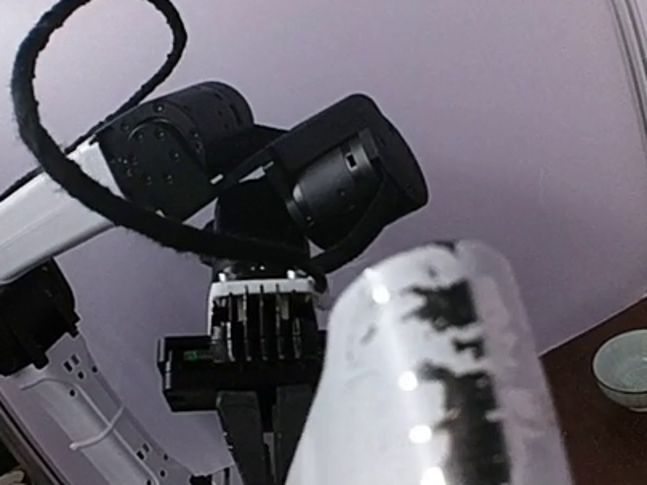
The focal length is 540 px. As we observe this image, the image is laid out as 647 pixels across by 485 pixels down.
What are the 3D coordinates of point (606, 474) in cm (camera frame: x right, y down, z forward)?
(28.8, 23.4, 46.7)

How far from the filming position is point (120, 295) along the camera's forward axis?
65.5 cm

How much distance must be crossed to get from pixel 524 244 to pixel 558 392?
207 mm

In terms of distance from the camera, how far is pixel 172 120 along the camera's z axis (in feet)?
0.89

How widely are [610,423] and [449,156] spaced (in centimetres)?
37.6

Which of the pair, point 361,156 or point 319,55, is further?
point 319,55

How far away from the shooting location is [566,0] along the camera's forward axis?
631mm

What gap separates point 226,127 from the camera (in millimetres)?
302

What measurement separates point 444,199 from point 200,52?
34.6 cm

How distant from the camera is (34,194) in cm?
33.0

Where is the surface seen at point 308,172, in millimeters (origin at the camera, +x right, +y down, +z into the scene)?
(-8, -36, 275)

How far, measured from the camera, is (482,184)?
2.223 feet

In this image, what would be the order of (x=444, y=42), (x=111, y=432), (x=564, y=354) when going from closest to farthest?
(x=111, y=432), (x=444, y=42), (x=564, y=354)

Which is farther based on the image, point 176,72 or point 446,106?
point 446,106

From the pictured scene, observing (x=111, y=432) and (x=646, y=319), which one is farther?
(x=646, y=319)

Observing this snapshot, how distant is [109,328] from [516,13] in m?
0.66

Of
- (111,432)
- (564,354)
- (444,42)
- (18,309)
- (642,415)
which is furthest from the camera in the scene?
(564,354)

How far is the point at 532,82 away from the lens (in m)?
0.65

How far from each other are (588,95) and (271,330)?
669 millimetres

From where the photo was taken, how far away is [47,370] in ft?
1.32

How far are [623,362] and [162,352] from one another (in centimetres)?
53.4

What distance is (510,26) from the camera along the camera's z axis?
2.067ft

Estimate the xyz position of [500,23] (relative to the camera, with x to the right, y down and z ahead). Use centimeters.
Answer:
(21.9, -28.1, 62.7)
